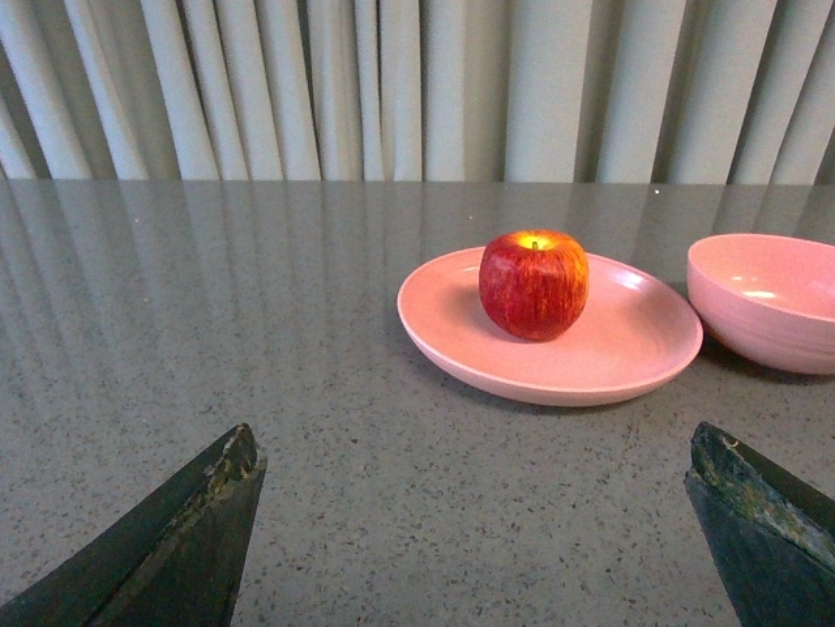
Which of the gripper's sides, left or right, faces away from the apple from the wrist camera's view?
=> left
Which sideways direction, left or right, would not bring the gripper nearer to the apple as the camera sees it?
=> left
